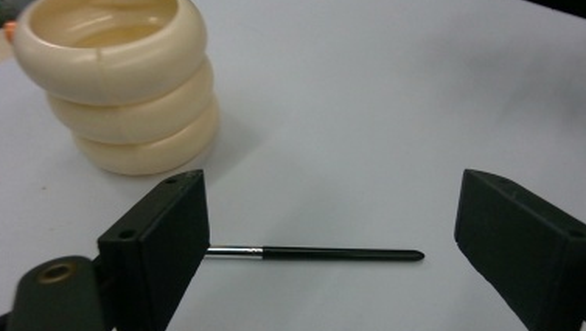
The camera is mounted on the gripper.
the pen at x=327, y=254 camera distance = 20.8 cm.
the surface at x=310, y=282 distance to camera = 19.9 cm.
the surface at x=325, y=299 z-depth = 19.3 cm.
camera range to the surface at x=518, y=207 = 7.4 cm.
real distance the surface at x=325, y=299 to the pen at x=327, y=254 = 2.7 cm.
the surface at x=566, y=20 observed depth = 43.2 cm.
